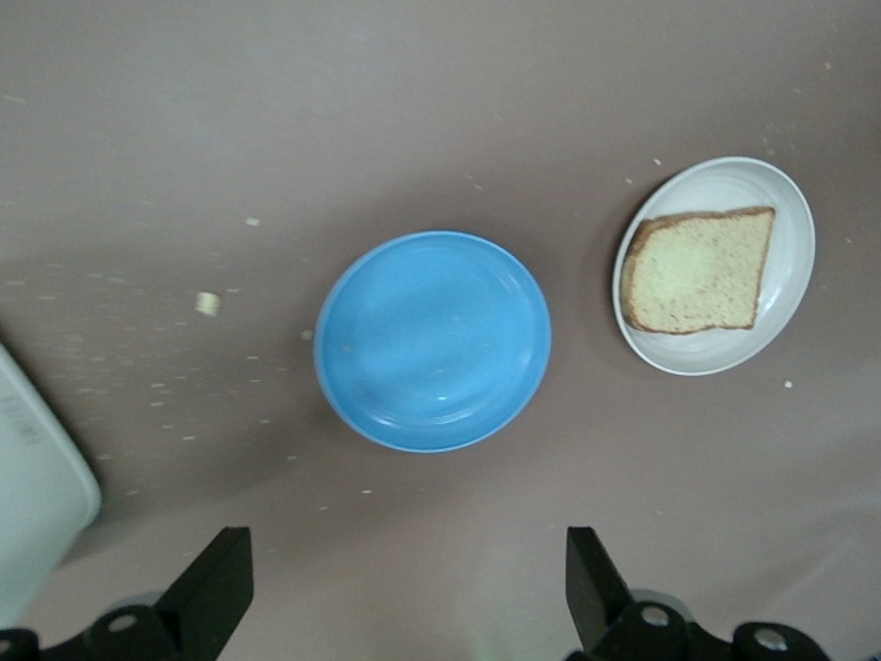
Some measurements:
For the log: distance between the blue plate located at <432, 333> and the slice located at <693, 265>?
Around 9.3 inches, point to point.

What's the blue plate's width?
Somewhere near 7.9 inches.

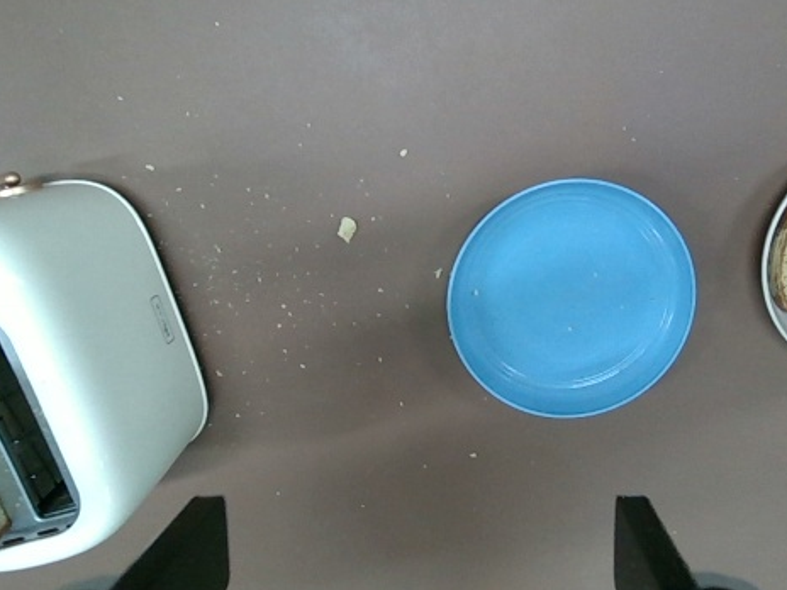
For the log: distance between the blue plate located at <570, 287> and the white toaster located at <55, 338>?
Around 14.2 inches, point to point.

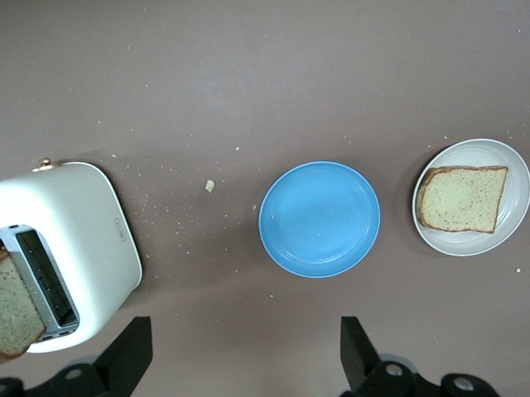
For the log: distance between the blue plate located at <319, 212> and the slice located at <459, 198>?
Around 9.2 inches, point to point.

